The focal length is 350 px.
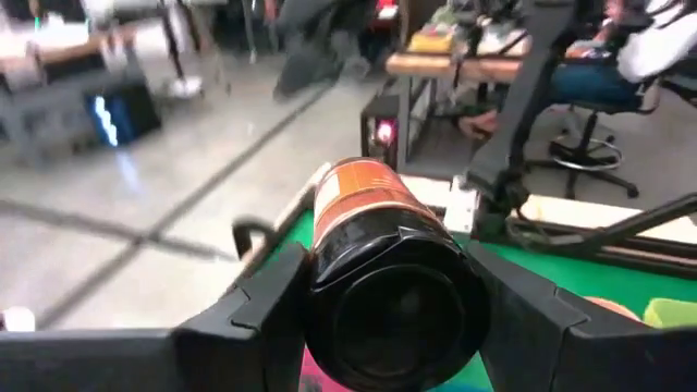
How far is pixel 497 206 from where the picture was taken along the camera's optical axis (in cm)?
63.3

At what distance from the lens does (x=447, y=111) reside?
9.564 feet

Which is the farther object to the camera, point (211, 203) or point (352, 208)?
point (211, 203)

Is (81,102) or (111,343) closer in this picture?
(111,343)

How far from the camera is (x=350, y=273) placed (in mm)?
80

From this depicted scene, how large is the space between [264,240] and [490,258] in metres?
0.588

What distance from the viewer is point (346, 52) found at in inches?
13.33

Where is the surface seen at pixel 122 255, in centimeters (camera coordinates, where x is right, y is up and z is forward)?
(-130.5, -31.8, 199.0)

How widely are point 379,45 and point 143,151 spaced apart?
9.638 ft

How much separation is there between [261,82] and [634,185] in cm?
428.9

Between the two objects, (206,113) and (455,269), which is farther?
(206,113)

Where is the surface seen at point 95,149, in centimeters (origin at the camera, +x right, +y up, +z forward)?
(-240.2, 46.7, 326.9)

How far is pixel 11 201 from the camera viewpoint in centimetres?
256.1

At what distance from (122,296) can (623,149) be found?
3.381 metres

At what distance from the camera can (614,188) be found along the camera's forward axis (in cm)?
218.9

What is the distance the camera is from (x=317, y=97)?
4209 millimetres

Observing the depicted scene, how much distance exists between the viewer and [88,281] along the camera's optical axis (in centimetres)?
182.5
